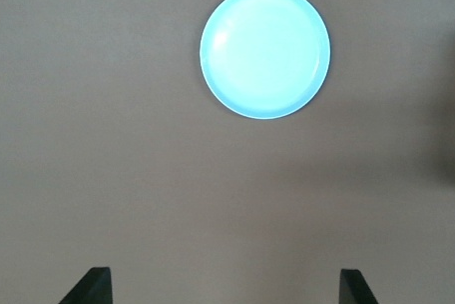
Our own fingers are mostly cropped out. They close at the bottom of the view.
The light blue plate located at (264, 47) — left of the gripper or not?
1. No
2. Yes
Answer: 1.
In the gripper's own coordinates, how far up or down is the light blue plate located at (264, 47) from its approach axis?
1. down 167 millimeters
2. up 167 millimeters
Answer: 2.
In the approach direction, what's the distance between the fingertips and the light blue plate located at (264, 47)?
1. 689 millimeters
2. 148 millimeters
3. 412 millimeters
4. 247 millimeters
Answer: 3.
